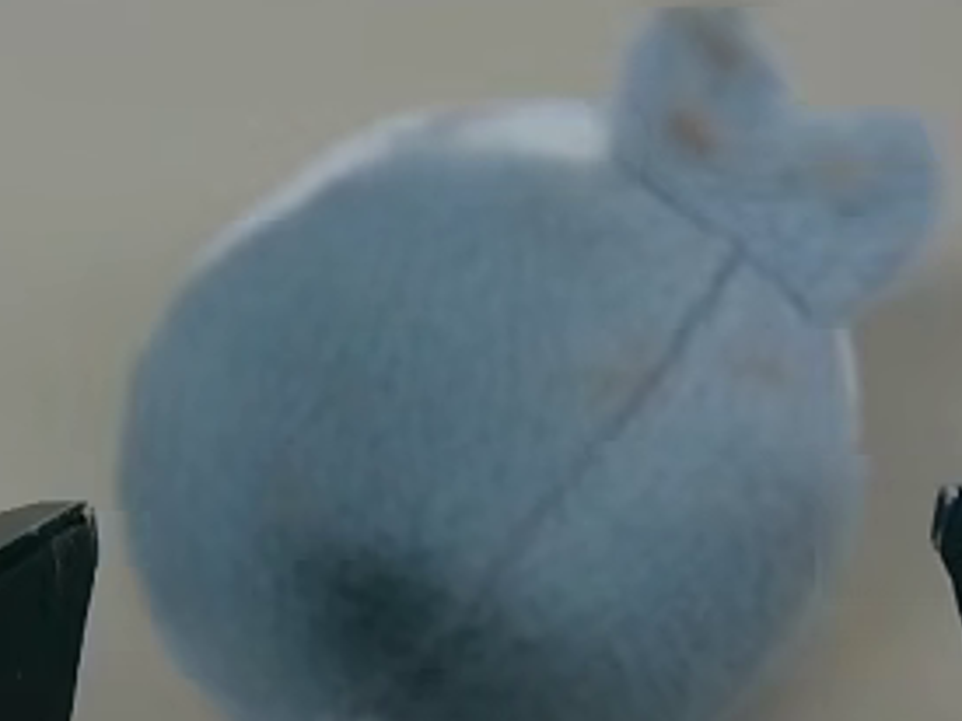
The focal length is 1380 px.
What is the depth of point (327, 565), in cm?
12.6
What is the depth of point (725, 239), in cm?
13.5
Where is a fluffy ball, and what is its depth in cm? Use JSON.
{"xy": [498, 481], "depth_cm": 12.3}
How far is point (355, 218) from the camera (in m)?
0.139
